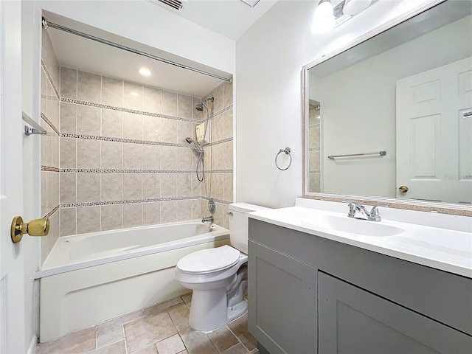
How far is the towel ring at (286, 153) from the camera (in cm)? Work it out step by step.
Edges: (284, 148), (284, 171)
Physical size ≈ 17.8 cm
Size in pixels = 171 − 148 = 23 px
Focal length ≈ 210 px
Distance from the camera = focal length × physical size ÷ size in pixels = 210 × 17.8 ÷ 23 = 162.5 cm
